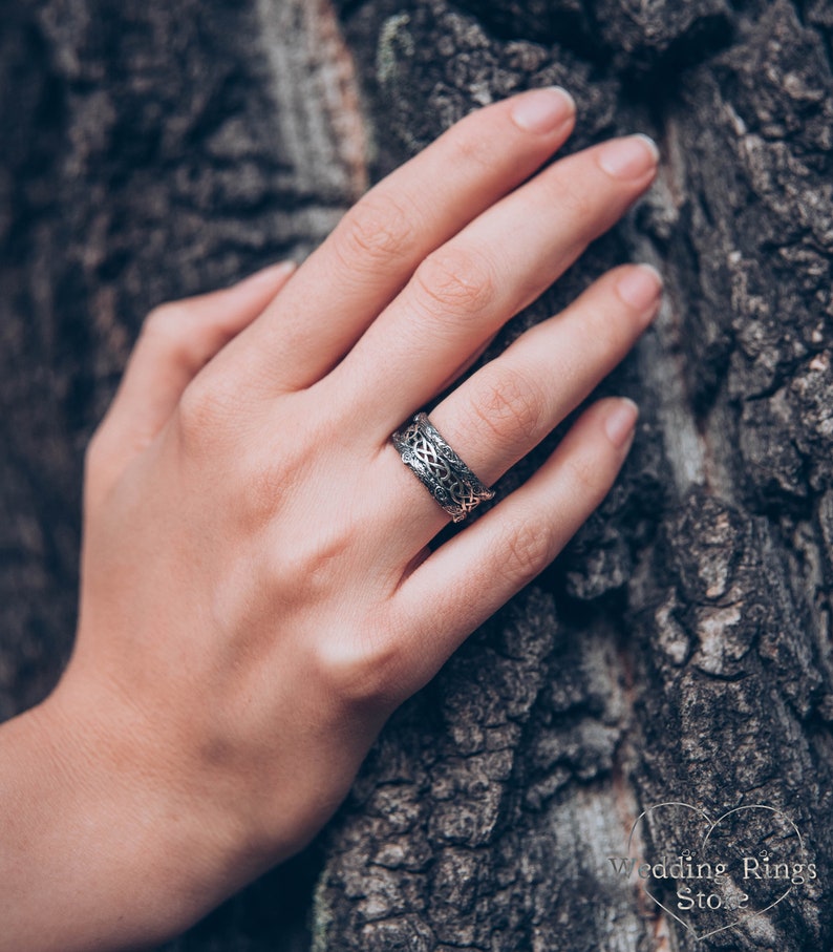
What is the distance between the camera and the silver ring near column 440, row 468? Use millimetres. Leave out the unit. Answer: 236
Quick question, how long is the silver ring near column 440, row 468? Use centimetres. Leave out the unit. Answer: 2.0
